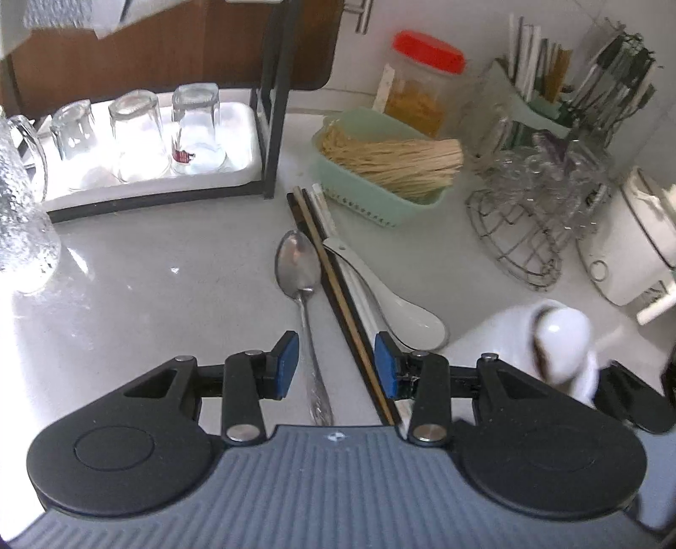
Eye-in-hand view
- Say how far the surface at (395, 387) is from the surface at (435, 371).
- 20mm
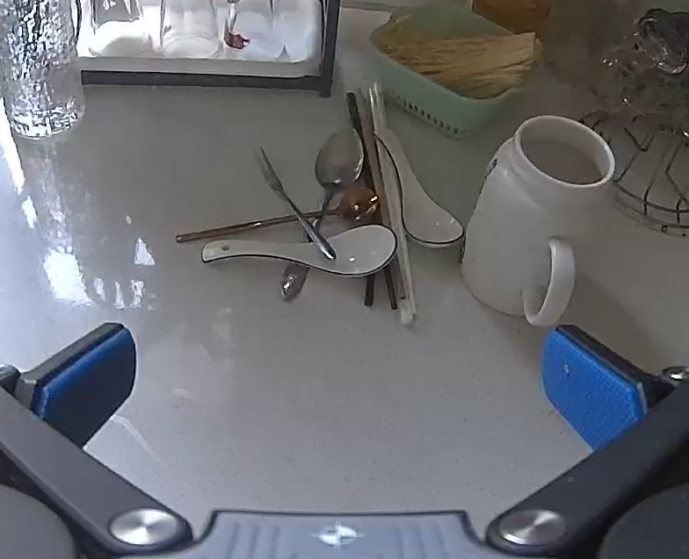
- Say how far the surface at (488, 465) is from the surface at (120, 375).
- 310mm
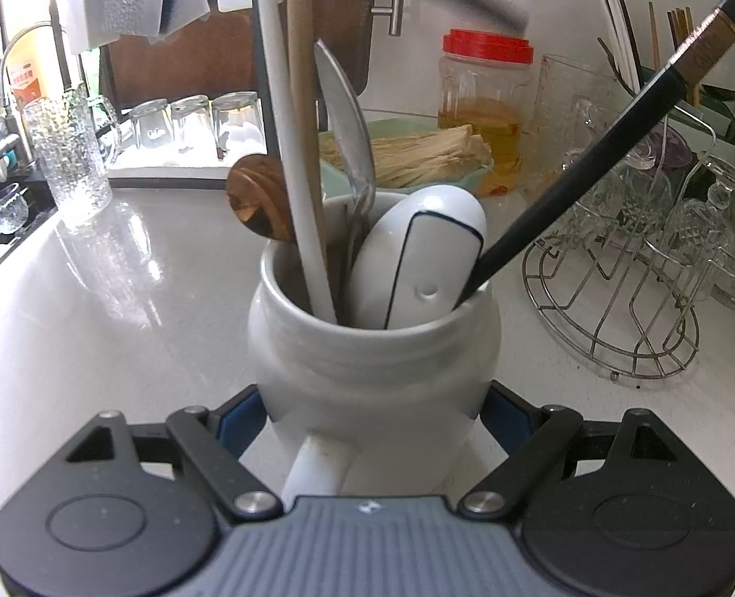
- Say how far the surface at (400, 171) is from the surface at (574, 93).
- 221mm
